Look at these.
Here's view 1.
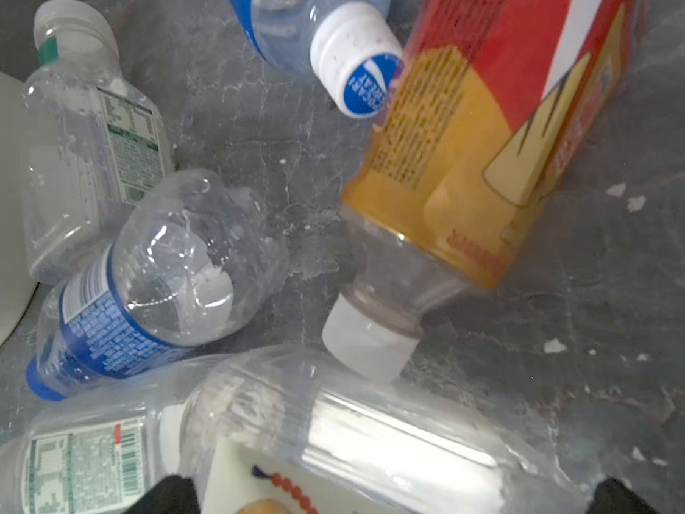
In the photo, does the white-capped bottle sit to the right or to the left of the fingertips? Left.
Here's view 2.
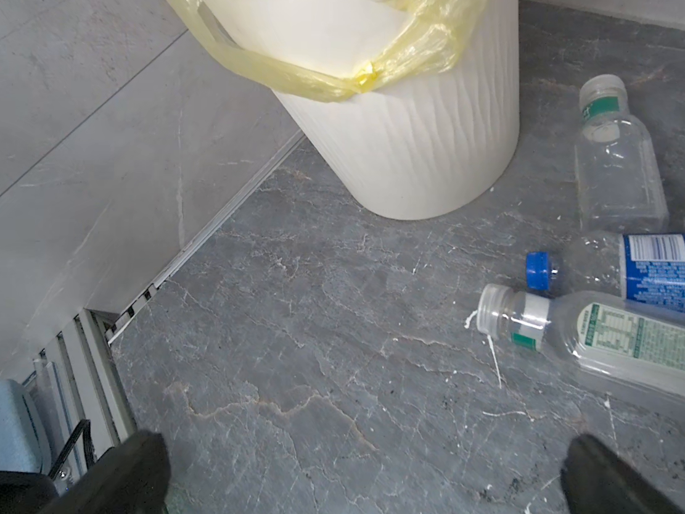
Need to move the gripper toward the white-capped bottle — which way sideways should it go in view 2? Right.
